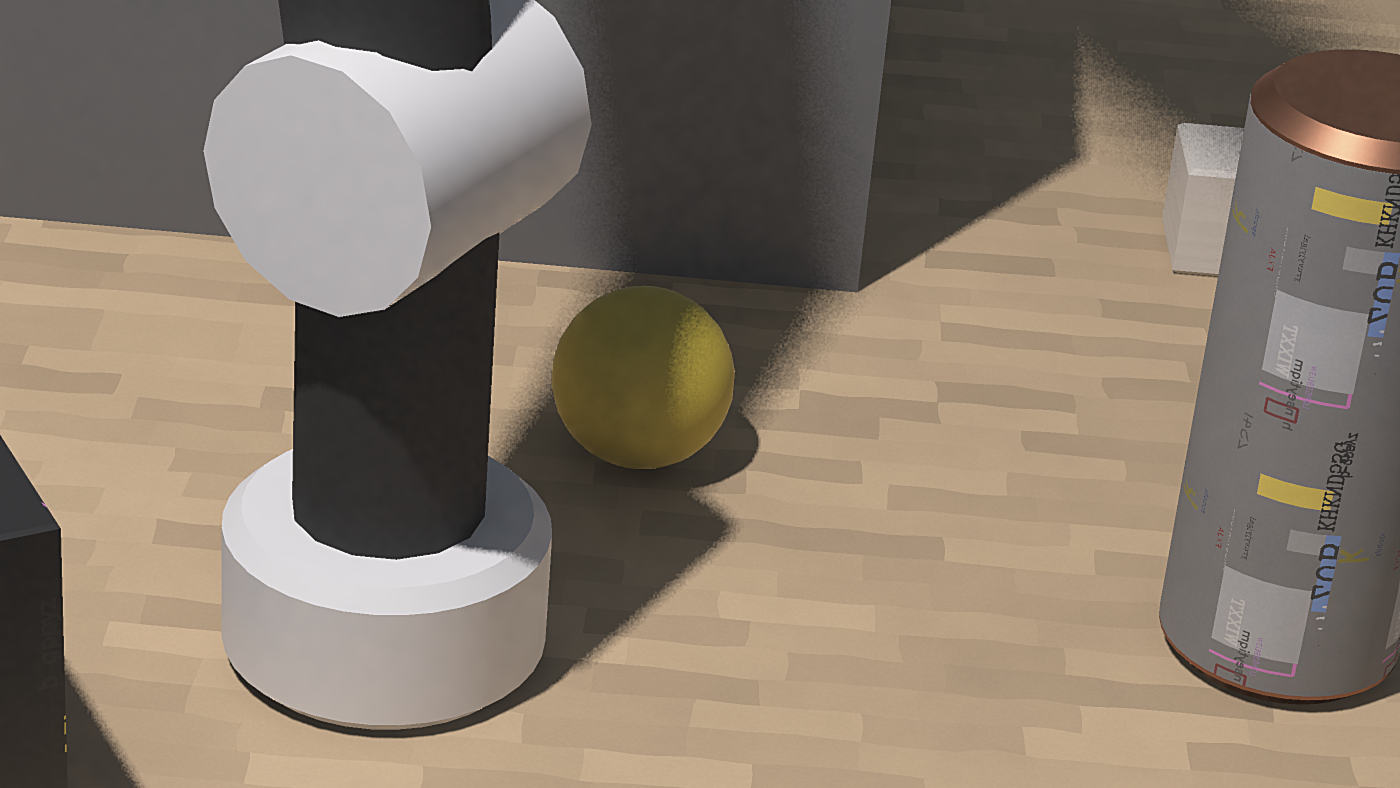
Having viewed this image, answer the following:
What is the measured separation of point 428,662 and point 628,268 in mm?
215

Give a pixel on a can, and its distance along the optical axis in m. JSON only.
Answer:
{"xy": [1300, 400], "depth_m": 0.655}

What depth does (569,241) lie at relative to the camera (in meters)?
0.84

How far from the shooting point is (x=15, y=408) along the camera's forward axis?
2.494 ft

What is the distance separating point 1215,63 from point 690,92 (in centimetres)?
24.1

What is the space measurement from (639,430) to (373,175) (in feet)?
0.50

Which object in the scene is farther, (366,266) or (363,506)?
(363,506)

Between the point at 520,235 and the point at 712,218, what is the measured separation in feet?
0.17

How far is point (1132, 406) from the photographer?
2.633 feet

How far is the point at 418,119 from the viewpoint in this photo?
1.949 feet

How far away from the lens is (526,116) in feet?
2.03

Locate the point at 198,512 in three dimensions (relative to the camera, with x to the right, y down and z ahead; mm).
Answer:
(-113, 27, 727)

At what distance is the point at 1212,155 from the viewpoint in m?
0.86

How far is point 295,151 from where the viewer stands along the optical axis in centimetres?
60.4

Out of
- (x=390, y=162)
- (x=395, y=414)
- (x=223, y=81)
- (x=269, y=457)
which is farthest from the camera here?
(x=223, y=81)

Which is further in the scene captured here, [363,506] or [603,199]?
[603,199]

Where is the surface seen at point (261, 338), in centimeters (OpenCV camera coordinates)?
(-10.9, -1.4, 79.8)

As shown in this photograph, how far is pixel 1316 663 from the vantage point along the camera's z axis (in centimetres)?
68.4
